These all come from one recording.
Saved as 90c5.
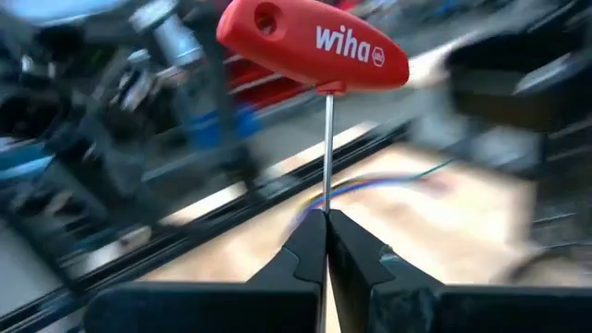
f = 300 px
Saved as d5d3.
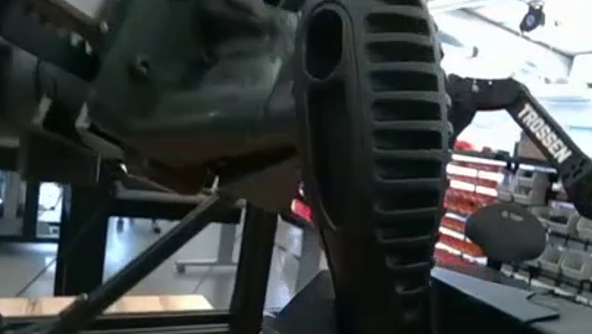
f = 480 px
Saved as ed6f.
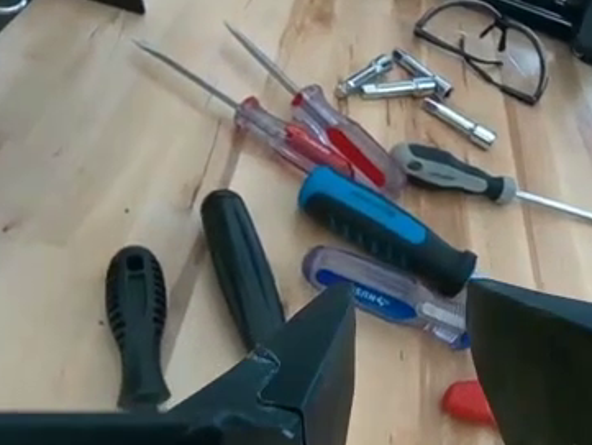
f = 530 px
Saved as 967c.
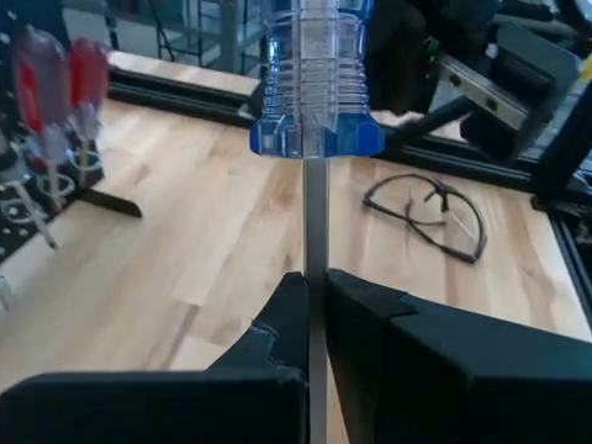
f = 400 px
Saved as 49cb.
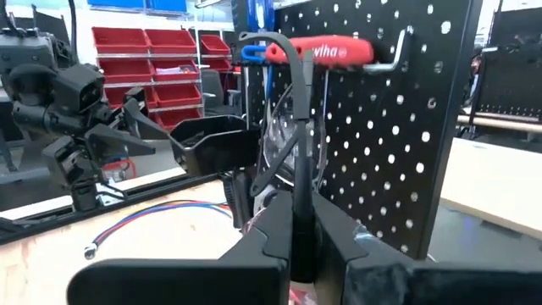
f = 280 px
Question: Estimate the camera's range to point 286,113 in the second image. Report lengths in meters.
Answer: The distance between the lens and point 286,113 in the second image is 0.119 metres.

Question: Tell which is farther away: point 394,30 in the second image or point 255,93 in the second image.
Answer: In terms of distance to the camera, between point 394,30 in the second image and point 255,93 in the second image the larger belongs to point 255,93 in the second image.

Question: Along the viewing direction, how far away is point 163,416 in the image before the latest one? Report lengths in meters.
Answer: Point 163,416 in the image before the latest one sits 0.035 metres from the camera.

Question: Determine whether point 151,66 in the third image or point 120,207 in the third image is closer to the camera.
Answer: Measured from the camera, the closer of point 151,66 in the third image and point 120,207 in the third image is point 120,207 in the third image.

